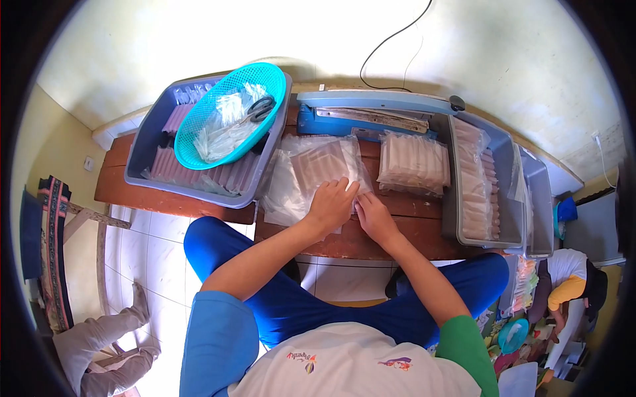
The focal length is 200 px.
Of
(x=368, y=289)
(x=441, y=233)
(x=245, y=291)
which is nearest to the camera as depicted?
(x=245, y=291)

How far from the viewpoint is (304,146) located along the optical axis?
540 millimetres

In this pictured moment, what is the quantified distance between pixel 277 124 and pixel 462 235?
18.75 inches

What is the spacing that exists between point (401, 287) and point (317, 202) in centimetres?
48.8

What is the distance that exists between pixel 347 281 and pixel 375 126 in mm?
581

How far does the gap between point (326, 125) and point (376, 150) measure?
15.8 centimetres

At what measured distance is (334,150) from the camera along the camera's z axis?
1.711 feet

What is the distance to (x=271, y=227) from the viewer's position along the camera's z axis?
50.2 cm

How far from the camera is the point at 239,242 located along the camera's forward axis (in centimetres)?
38.5

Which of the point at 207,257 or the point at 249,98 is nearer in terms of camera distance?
the point at 207,257

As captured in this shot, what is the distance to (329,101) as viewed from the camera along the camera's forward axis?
451 mm

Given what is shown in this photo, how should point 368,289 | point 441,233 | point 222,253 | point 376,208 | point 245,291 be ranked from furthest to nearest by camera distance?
point 368,289, point 441,233, point 376,208, point 222,253, point 245,291

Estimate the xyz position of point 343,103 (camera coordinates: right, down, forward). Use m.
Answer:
(0.056, -0.252, 0.451)

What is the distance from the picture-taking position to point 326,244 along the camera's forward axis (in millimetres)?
501

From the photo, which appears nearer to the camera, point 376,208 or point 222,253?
point 222,253

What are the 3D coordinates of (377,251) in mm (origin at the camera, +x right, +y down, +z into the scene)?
(146, 116, 502)

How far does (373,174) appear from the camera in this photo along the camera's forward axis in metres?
0.540

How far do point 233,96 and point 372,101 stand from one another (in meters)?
0.353

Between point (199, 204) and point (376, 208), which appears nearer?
point (376, 208)

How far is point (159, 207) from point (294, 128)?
51.1cm

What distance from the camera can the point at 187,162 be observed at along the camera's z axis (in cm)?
37.3

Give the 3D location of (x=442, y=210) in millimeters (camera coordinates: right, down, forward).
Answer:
(349, 13, 511)

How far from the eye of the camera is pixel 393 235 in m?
0.422
